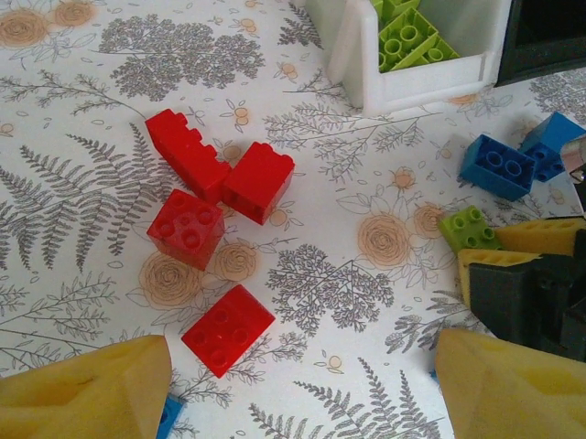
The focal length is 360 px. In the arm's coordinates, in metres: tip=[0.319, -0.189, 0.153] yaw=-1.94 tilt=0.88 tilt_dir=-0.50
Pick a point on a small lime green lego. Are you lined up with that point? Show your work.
Small lime green lego: pixel (464, 229)
Where the gripper would land if lowered vertically: (266, 365)
Error right in the image ≈ 0.140 m
Error up in the image ≈ 0.091 m
Image right, in the arm's axes = (cos(yaw), sin(yaw)) = (cos(-1.94), sin(-1.94)) = (-0.361, -0.933)
Image up, in the arm's axes = (-sin(yaw), cos(yaw)) = (0.933, -0.361)
Move = error right × image right + error up × image up = 0.140 × (-0.361, -0.933) + 0.091 × (0.933, -0.361) = (0.034, -0.163) m
Target = tip + move = (0.319, -0.189) + (0.034, -0.163) = (0.353, -0.352) m
Distance to move = √(0.034² + (-0.163)²) = 0.167 m
Lined up (within 0.02 m)? 0.167 ≥ 0.02, so no
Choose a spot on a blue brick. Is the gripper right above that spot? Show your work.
Blue brick: pixel (495, 166)
Where the gripper would land if lowered vertically: (266, 365)
Error right in the image ≈ 0.168 m
Error up in the image ≈ 0.138 m
Image right, in the arm's axes = (cos(yaw), sin(yaw)) = (cos(-1.94), sin(-1.94)) = (-0.361, -0.933)
Image up, in the arm's axes = (-sin(yaw), cos(yaw)) = (0.933, -0.361)
Move = error right × image right + error up × image up = 0.168 × (-0.361, -0.933) + 0.138 × (0.933, -0.361) = (0.068, -0.207) m
Target = tip + move = (0.319, -0.189) + (0.068, -0.207) = (0.387, -0.396) m
Distance to move = √(0.068² + (-0.207)²) = 0.218 m
Lined up (within 0.02 m)? 0.218 ≥ 0.02, so no
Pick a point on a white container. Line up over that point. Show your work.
White container: pixel (472, 25)
Where the gripper would land if lowered vertically: (266, 365)
Error right in the image ≈ 0.153 m
Error up in the image ≈ 0.249 m
Image right, in the arm's axes = (cos(yaw), sin(yaw)) = (cos(-1.94), sin(-1.94)) = (-0.361, -0.933)
Image up, in the arm's axes = (-sin(yaw), cos(yaw)) = (0.933, -0.361)
Move = error right × image right + error up × image up = 0.153 × (-0.361, -0.933) + 0.249 × (0.933, -0.361) = (0.177, -0.233) m
Target = tip + move = (0.319, -0.189) + (0.177, -0.233) = (0.496, -0.422) m
Distance to move = √(0.177² + (-0.233)²) = 0.293 m
Lined up already (within 0.02 m)? 0.293 ≥ 0.02, so no
